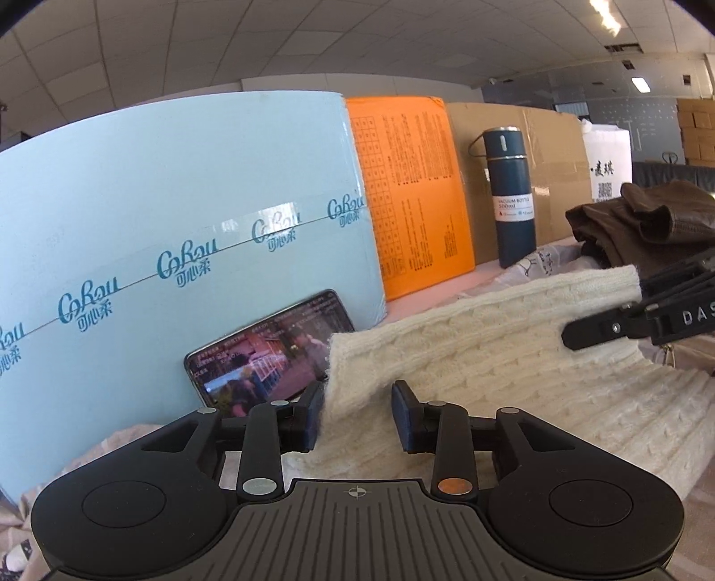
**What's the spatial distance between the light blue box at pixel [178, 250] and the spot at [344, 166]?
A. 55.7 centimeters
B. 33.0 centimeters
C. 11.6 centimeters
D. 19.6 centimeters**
D

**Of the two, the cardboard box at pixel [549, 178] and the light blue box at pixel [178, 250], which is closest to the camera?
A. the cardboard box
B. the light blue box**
B

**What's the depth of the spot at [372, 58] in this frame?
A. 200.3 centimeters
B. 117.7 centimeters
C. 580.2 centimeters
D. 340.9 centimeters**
D

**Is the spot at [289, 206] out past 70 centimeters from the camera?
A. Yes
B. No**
B

